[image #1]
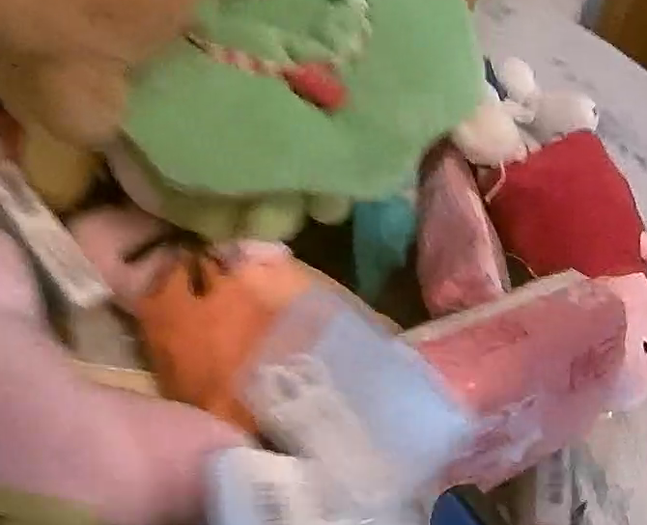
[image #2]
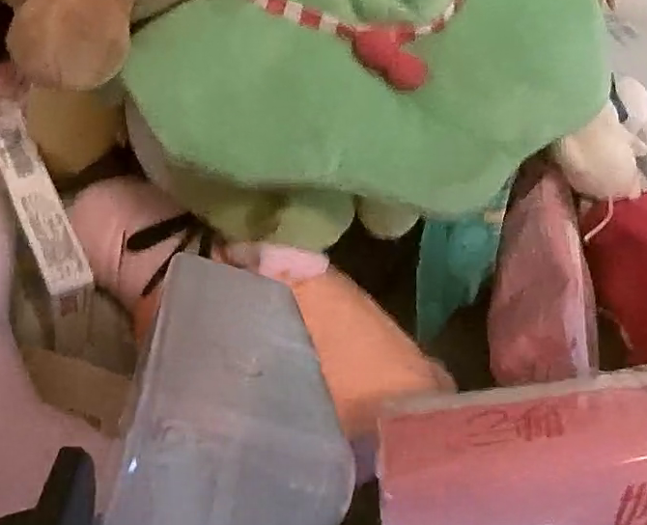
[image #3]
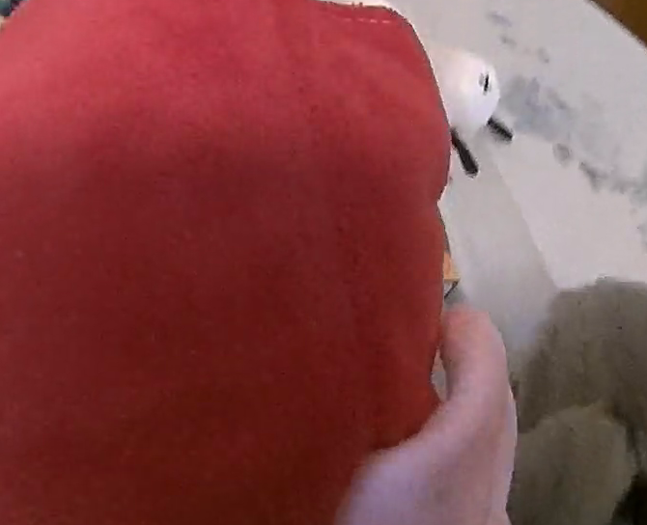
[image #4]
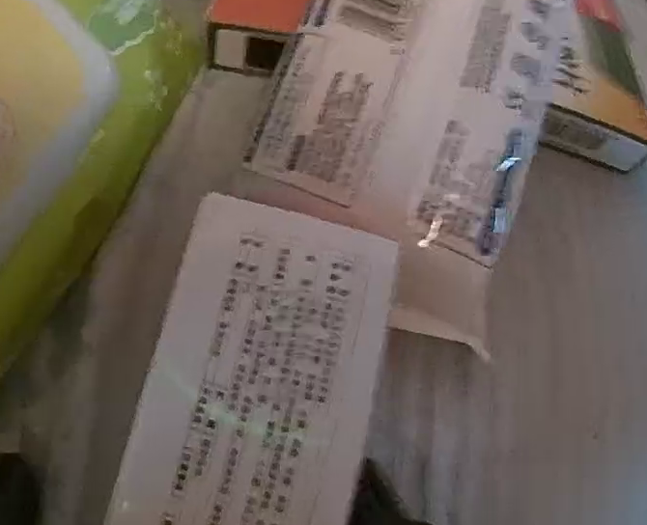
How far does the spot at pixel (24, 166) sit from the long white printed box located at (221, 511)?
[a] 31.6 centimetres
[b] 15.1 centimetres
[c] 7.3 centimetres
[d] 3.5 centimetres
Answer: [c] 7.3 centimetres
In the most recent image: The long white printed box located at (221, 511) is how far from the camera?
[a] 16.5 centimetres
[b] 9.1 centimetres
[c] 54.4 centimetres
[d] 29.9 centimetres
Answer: [b] 9.1 centimetres
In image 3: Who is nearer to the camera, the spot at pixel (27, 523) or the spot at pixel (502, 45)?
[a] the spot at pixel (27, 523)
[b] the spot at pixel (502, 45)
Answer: [a] the spot at pixel (27, 523)
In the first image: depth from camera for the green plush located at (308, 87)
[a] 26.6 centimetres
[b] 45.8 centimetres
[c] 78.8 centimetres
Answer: [a] 26.6 centimetres
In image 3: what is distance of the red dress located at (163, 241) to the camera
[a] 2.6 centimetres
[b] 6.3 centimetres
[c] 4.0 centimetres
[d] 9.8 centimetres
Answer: [b] 6.3 centimetres
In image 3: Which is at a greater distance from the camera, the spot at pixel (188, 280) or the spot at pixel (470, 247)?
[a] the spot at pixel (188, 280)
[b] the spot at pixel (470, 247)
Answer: [b] the spot at pixel (470, 247)
